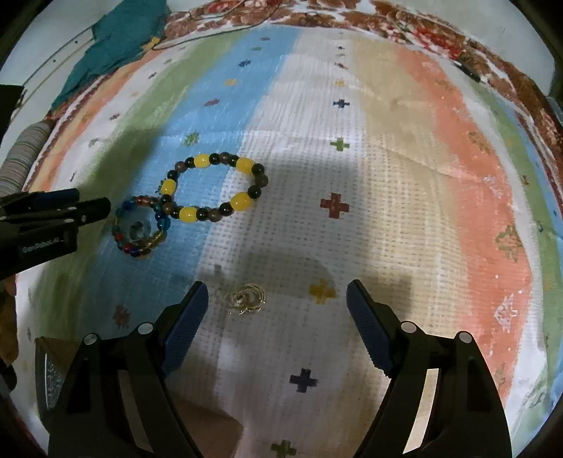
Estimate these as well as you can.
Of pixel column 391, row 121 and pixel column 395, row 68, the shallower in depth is pixel column 391, row 121.
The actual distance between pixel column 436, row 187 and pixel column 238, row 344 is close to 7.6 in.
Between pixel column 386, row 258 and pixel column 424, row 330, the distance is 2.3 in.
